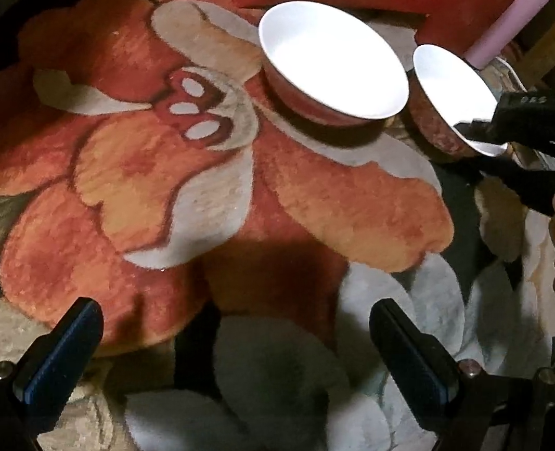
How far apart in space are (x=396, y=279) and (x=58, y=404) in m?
0.199

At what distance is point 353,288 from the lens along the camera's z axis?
0.192 m

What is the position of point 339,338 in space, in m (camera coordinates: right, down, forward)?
(0.038, 0.067, 0.180)

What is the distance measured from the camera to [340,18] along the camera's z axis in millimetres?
206

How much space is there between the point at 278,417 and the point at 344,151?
0.584 ft

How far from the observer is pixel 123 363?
0.140 meters

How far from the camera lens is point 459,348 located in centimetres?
20.5

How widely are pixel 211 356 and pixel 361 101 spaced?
19.4 cm

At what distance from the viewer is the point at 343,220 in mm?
204

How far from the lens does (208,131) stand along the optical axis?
7.63 inches

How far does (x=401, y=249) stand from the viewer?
21.2cm

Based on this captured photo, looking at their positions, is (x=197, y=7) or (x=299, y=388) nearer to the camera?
(x=299, y=388)

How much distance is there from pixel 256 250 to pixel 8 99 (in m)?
0.206

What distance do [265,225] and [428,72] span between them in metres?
0.205

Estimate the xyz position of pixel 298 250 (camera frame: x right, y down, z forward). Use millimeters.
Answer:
(12, 15, 188)

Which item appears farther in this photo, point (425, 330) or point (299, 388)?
point (425, 330)

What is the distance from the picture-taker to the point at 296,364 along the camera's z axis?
16.7 centimetres

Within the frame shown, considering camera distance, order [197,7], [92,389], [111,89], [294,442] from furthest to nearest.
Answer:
[197,7], [111,89], [294,442], [92,389]

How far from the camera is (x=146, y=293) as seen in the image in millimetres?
155

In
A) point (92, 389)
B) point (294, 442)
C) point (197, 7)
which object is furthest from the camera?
point (197, 7)

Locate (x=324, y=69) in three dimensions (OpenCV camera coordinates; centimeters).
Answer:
(3.8, -11.6, 22.0)

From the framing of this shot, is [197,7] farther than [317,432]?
Yes

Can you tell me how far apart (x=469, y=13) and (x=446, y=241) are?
0.800 feet
